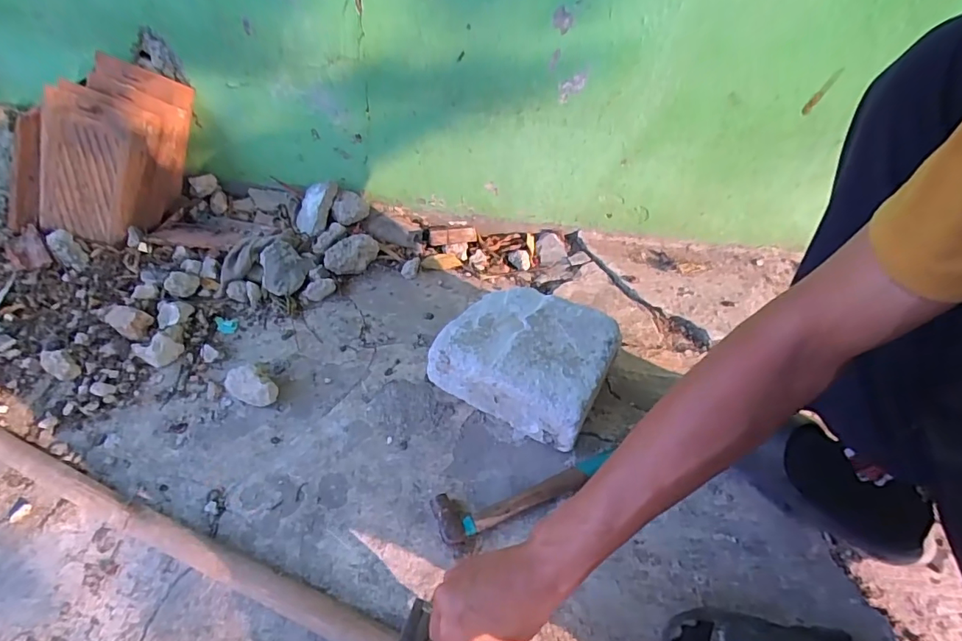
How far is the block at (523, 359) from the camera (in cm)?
71.2
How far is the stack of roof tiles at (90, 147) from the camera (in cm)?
93.3
